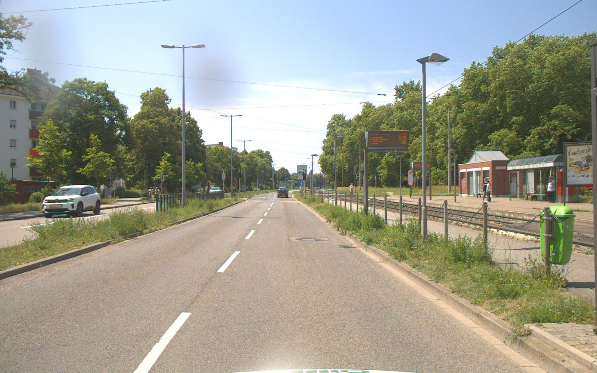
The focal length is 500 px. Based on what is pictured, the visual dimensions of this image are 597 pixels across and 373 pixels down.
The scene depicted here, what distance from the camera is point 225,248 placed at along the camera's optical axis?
13.0m

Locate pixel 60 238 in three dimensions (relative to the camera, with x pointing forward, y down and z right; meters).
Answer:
(12.96, 1.35, -6.27)

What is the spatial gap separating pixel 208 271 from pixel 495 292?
5150 mm

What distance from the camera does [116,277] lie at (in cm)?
849

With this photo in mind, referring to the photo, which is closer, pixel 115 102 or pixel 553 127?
pixel 115 102

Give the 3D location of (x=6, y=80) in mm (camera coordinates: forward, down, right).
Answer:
(32212, -6333, -19067)

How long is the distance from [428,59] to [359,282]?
5.20m

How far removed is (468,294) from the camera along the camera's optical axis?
6.51 meters

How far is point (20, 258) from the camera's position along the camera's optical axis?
9.77 meters

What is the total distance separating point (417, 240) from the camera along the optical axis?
1080cm

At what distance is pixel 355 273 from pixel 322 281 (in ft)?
3.21

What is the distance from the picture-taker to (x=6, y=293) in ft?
23.8

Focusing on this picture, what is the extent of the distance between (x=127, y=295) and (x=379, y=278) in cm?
411

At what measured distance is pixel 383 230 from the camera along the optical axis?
14.3 metres

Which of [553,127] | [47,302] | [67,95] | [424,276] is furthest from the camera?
[553,127]

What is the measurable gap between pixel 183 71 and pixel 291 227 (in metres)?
11.6

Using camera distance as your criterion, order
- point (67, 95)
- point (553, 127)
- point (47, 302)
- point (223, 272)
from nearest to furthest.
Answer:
point (47, 302) < point (223, 272) < point (67, 95) < point (553, 127)

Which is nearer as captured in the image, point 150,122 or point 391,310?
point 391,310

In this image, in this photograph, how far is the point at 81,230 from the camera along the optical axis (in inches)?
521

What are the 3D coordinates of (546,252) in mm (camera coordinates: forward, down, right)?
(6808, 893, 3300)

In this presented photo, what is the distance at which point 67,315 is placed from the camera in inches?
235

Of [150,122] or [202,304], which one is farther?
[150,122]

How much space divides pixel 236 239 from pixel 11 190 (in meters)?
33.6
